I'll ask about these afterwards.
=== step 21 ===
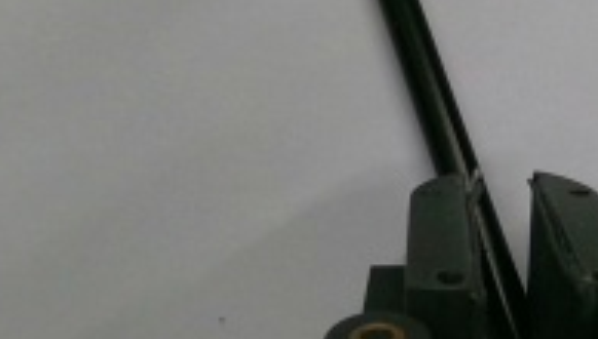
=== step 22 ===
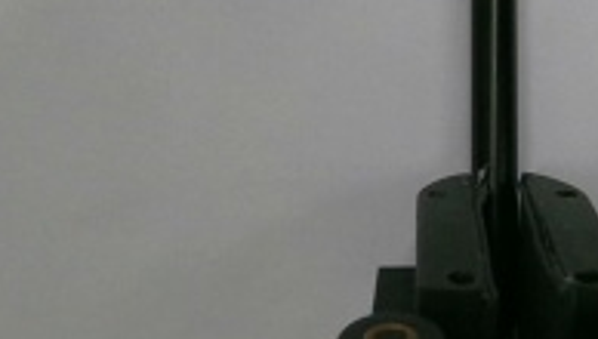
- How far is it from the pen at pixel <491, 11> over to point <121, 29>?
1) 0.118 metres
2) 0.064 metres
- 2) 0.064 metres
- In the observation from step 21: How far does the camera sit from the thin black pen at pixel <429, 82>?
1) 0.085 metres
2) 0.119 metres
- 2) 0.119 metres
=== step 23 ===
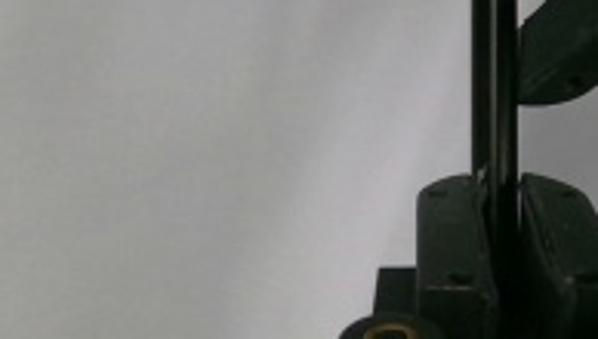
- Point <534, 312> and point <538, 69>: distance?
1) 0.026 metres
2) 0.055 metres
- 2) 0.055 metres
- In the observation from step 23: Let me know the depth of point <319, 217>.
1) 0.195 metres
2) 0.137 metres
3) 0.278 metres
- 1) 0.195 metres
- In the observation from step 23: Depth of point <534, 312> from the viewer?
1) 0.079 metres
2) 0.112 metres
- 1) 0.079 metres
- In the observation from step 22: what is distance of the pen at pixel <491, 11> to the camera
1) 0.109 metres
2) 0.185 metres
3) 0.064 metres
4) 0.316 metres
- 1) 0.109 metres
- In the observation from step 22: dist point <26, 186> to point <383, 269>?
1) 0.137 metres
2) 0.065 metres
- 2) 0.065 metres
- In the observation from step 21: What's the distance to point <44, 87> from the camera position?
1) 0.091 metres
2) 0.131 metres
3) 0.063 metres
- 2) 0.131 metres
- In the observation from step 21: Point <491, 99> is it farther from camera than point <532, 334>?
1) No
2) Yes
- 2) Yes
